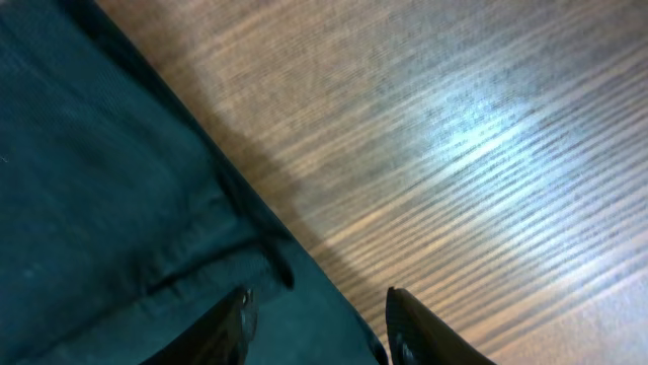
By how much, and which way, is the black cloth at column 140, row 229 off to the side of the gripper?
Should be 70 mm to the left.
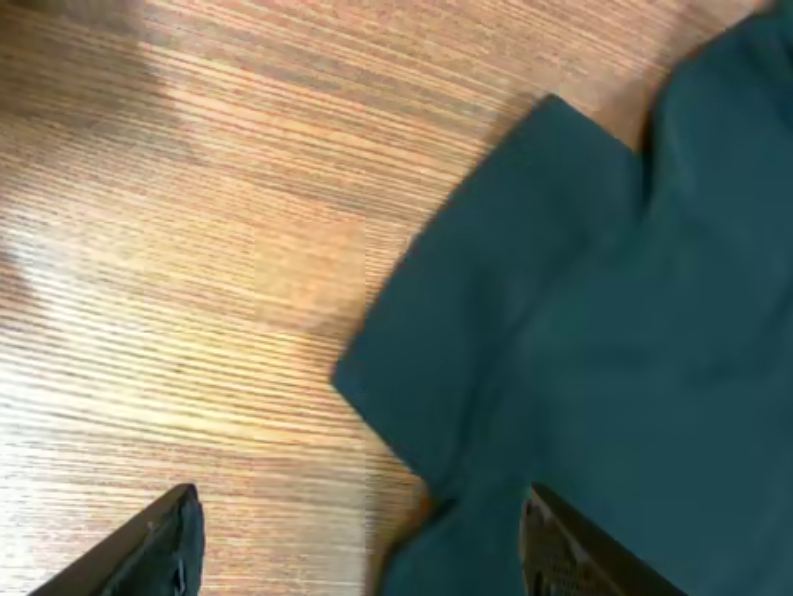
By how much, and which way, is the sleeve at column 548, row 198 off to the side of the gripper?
Should be 83 mm to the right.
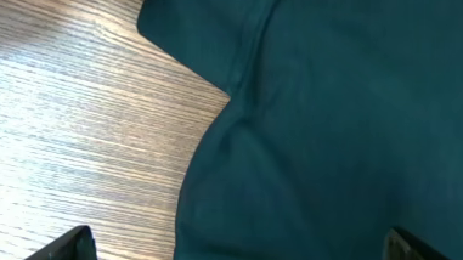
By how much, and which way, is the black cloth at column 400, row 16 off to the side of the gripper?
Should be 104 mm to the right.
